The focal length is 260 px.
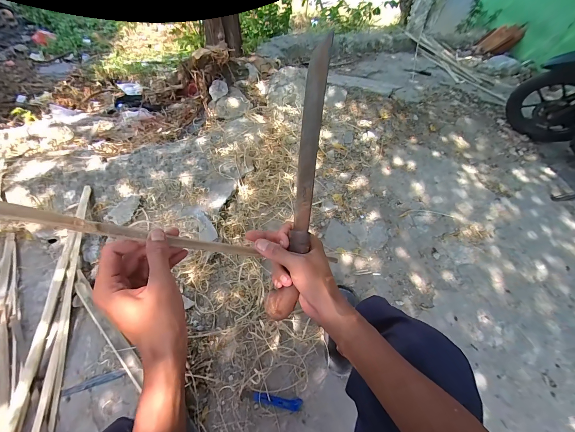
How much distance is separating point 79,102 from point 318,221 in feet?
7.502

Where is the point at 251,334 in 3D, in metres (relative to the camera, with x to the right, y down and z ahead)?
(-0.119, 0.388, 0.855)

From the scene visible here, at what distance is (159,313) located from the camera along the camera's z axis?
0.260 meters

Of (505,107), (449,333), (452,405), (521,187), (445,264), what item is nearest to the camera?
(452,405)

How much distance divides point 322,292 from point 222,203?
87.5 cm

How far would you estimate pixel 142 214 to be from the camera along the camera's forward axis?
1.059 meters

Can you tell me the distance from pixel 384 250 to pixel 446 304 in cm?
30.6

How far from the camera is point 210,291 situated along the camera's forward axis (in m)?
0.946

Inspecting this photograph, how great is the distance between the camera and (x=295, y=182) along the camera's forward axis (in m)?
1.318

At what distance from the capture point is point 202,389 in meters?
0.768

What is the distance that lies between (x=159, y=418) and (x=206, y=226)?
80.4 centimetres

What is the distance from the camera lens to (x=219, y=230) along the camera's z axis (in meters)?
1.053

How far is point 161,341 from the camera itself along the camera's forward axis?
0.263 m

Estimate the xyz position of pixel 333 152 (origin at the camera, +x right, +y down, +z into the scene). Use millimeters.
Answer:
(265, -362, 1490)

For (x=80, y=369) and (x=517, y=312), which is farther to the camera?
(x=517, y=312)

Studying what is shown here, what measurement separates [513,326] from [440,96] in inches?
77.61

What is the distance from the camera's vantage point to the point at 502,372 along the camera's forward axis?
0.894 m

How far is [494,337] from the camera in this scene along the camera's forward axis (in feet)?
3.142

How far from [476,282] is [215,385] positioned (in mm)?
1059

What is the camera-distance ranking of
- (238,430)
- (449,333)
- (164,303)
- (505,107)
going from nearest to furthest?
(164,303), (238,430), (449,333), (505,107)

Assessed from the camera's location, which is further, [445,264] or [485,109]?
[485,109]

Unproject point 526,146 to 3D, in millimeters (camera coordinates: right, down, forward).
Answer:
(1686, -488, 1839)

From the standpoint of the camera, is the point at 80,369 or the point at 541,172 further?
the point at 541,172
